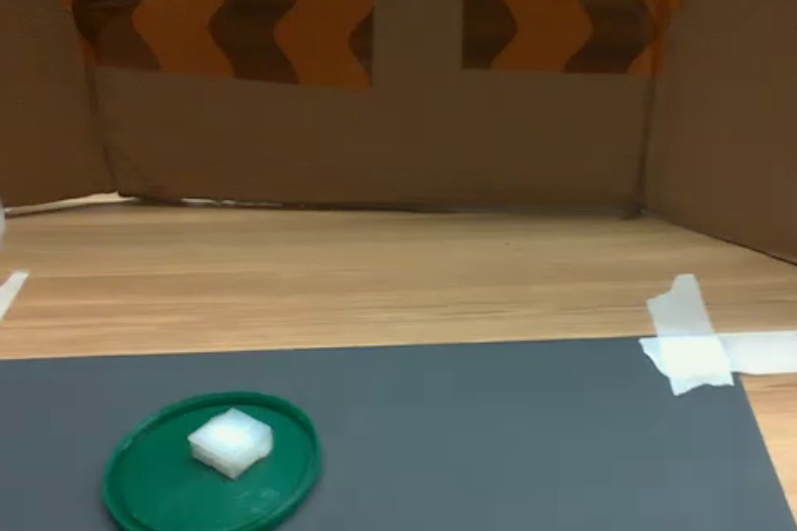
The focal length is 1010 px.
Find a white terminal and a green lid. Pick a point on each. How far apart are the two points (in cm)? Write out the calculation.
White terminal: at (231, 439), depth ≈ 43.6 cm
Green lid: at (167, 501), depth ≈ 42.1 cm
Offset in the image plane ≈ 3.2 cm
Depth offset = 43.6 - 42.1 = 1.5 cm
Total distance = sqrt(offset in the image plane^2 + depth offset^2) = sqrt(3.2^2 + 1.5^2) = 3.5 cm
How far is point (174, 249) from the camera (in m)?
0.574
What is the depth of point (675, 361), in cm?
49.8
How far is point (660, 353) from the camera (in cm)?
50.3
